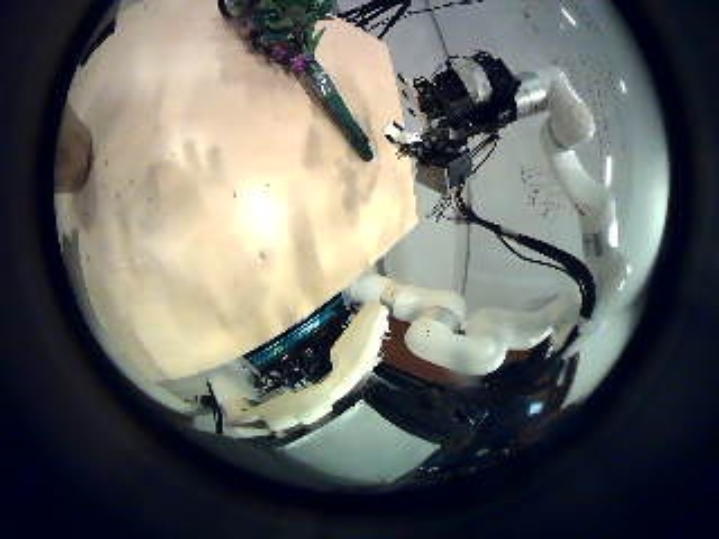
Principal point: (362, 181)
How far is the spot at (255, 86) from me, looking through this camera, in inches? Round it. It's about 10 inches away.
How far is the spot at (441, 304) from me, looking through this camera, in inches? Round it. It's about 11 inches away.
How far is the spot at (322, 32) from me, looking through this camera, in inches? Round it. It's about 10 inches away.
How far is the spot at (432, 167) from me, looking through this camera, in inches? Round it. It's about 8 inches away.
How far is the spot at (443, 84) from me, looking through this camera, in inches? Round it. It's about 8 inches away.
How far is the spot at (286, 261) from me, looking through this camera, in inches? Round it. It's about 11 inches away.
